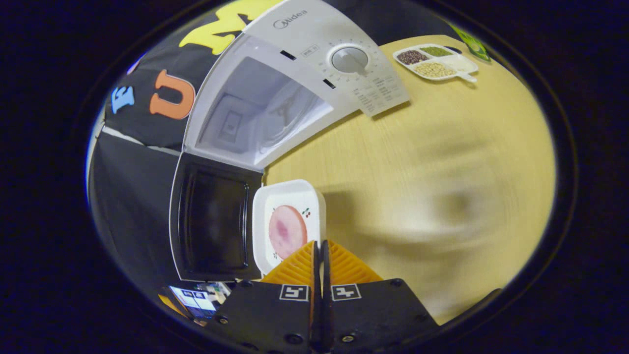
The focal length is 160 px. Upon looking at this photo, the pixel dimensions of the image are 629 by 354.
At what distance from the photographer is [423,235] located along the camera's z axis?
0.15 meters

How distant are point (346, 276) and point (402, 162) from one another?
0.17 meters

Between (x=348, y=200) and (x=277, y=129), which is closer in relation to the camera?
(x=348, y=200)

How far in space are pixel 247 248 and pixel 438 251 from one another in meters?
0.39

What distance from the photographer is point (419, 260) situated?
0.14 meters

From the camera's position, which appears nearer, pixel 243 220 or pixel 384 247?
pixel 384 247

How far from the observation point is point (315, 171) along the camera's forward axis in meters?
0.30

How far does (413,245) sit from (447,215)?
0.197ft

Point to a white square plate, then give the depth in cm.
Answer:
[273, 203], 22.6 cm

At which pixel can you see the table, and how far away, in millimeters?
(442, 162), 148 millimeters

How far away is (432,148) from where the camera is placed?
16.0cm

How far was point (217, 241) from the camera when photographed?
285 mm

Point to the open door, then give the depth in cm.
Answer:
(211, 221), 29.0 cm

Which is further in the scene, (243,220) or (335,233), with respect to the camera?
(243,220)

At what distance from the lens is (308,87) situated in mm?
186

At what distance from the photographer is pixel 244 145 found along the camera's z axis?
0.37 meters

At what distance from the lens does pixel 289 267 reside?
3.84 inches

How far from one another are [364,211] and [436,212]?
104 mm

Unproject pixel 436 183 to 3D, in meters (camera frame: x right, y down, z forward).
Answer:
(0.148, 0.004, 0.152)

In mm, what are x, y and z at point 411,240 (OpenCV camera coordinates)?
(121, 86, 158)
